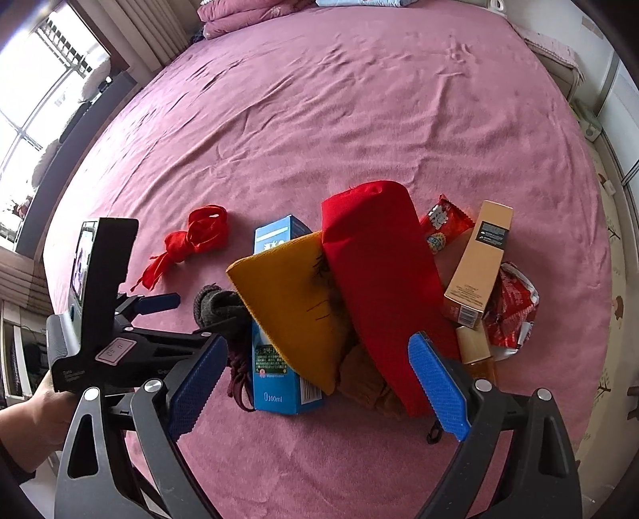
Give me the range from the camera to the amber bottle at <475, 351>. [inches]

6.8

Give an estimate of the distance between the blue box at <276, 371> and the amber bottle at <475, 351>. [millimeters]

171

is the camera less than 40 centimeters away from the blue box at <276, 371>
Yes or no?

yes

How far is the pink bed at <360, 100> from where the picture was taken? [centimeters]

33.1

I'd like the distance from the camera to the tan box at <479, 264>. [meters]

0.171

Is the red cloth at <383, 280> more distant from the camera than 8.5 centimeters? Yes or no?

yes

